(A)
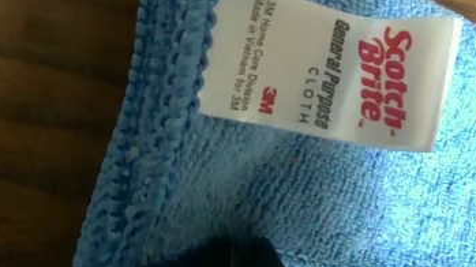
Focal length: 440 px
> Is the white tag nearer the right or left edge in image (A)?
right
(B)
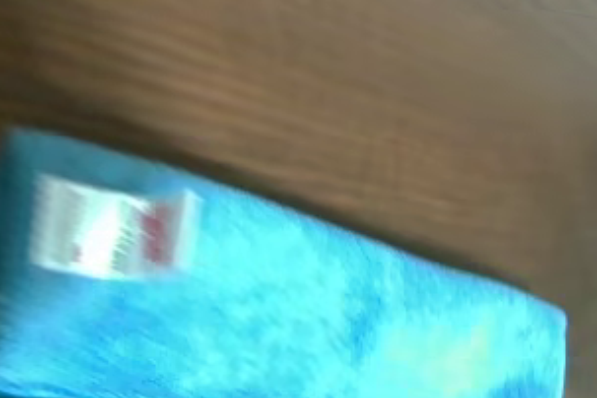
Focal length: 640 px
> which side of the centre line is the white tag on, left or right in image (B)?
left
